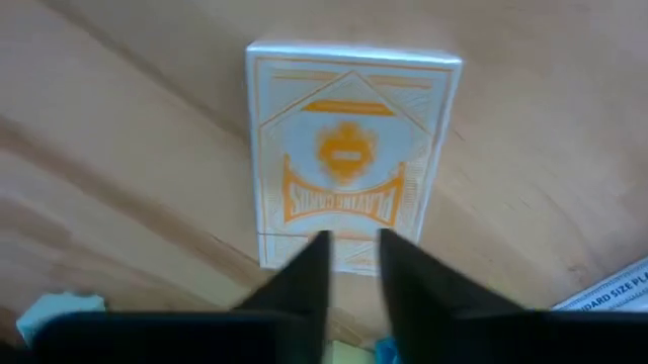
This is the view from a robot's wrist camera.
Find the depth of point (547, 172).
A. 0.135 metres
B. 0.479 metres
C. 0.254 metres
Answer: A.
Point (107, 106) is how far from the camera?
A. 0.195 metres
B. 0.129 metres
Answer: B.
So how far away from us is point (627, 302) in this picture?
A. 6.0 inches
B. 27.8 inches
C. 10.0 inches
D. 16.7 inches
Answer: A.
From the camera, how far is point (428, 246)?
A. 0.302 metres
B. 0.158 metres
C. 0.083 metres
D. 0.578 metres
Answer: B.
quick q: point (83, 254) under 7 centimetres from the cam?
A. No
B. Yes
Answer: A.
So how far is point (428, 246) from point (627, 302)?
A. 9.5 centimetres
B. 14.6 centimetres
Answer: A.
